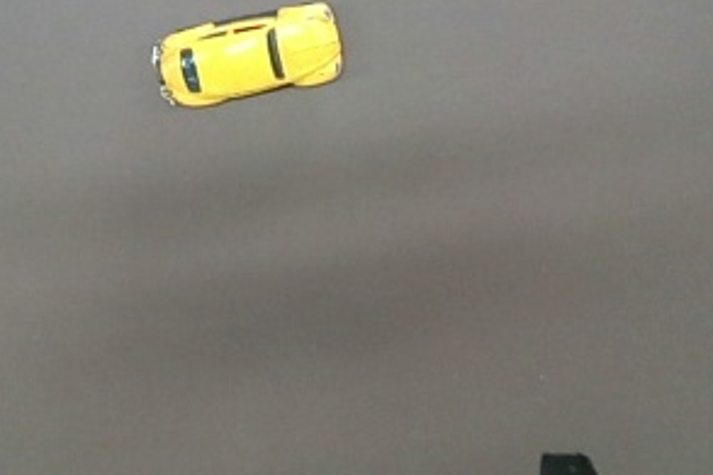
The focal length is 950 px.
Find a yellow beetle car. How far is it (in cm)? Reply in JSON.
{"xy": [210, 64], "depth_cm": 54.0}
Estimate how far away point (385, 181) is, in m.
0.586
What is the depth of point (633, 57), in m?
0.576
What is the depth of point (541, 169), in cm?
58.7
